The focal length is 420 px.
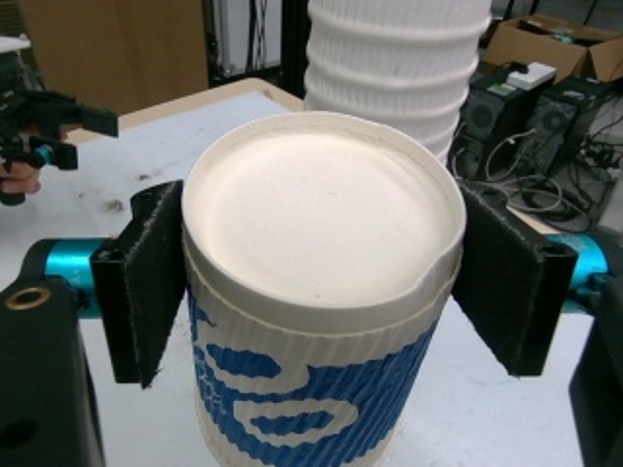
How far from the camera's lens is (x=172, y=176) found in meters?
0.551

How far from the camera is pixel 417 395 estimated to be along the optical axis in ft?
1.127

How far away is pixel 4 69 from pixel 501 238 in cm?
42.9

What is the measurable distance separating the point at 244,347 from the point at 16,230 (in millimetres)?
490

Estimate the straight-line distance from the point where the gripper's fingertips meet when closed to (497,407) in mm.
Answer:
300

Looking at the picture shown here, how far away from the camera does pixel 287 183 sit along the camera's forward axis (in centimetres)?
9.8

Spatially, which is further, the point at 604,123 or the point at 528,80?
the point at 604,123

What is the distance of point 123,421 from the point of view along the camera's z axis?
0.307 m

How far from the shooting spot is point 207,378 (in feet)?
0.327

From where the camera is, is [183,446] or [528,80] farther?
[528,80]

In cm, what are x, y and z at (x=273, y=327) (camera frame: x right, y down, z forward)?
(-0.7, 1.7, 7.7)

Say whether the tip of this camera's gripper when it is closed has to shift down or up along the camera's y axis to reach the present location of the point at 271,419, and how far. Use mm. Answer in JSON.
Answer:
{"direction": "down", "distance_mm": 35}

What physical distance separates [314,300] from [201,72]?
2281 mm

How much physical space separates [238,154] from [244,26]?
2222mm

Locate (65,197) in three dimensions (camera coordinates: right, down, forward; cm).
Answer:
(-30.5, -4.5, 50.1)

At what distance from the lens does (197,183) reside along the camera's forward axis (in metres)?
0.093

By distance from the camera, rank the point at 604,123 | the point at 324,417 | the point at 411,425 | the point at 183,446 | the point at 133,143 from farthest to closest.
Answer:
the point at 604,123, the point at 133,143, the point at 411,425, the point at 183,446, the point at 324,417

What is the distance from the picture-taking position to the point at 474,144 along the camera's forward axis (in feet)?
5.470

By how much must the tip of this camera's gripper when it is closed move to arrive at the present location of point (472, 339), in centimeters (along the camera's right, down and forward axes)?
(14.2, 8.9, 27.6)

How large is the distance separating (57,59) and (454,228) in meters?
2.094

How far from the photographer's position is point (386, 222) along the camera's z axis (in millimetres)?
93

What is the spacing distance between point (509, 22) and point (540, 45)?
31.3 centimetres

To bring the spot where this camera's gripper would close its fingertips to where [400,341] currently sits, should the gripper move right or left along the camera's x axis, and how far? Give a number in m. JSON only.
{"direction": "right", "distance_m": 0.017}

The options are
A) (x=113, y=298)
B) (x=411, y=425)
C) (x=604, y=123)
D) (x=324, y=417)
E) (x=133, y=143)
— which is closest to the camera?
(x=113, y=298)

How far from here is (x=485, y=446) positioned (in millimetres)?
318

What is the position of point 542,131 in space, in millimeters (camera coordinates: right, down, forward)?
(873, -389, 1668)

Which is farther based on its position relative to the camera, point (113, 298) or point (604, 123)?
point (604, 123)
